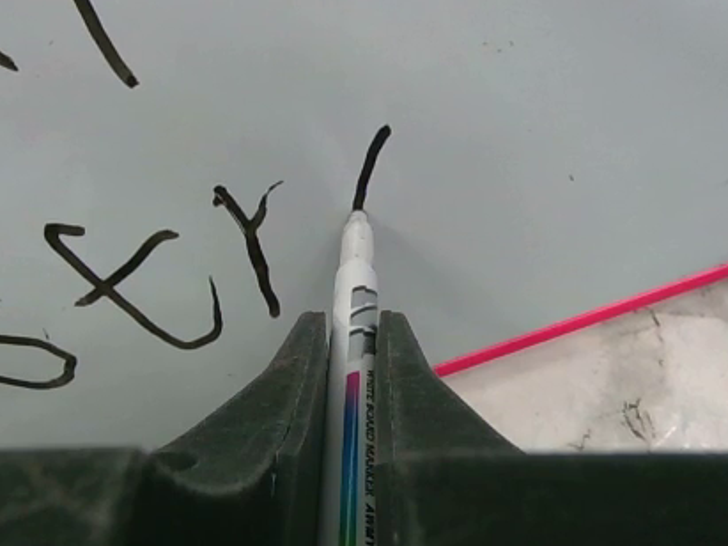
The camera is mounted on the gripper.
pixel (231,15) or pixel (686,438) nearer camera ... pixel (231,15)
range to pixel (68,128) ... 166 mm
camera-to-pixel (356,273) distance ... 159 mm
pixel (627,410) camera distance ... 234 mm
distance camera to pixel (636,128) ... 186 mm
